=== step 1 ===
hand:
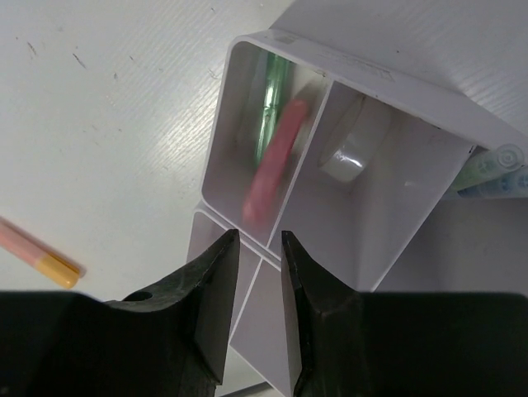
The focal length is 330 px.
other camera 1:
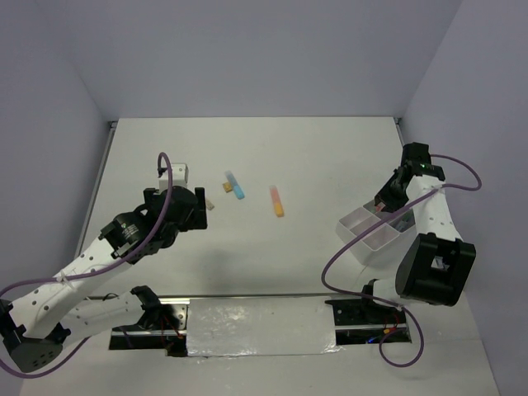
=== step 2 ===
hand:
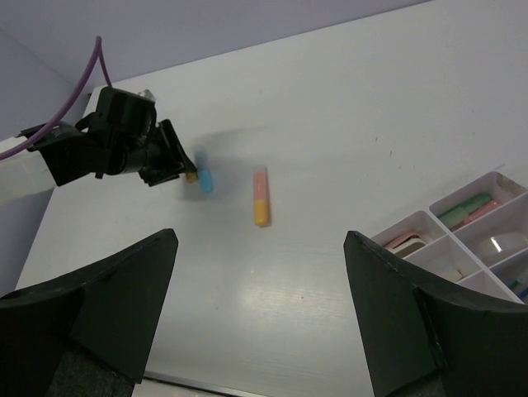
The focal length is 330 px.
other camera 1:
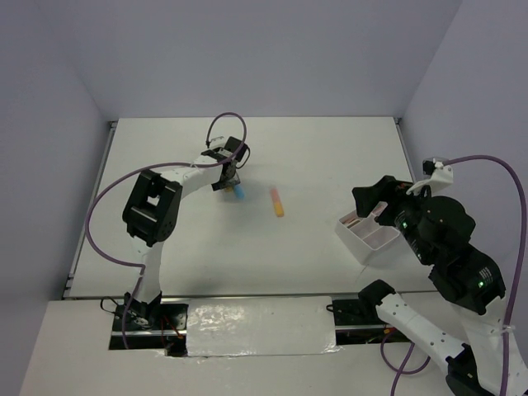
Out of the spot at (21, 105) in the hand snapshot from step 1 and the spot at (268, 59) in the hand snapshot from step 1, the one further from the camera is the spot at (21, 105) in the hand snapshot from step 1.
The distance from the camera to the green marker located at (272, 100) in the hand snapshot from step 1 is 20.0 centimetres.
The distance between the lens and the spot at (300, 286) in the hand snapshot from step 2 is 49.1 centimetres.
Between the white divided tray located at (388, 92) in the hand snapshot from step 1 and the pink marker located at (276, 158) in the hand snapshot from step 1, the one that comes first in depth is the white divided tray.
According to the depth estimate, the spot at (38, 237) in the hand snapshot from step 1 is 34.0 centimetres from the camera.
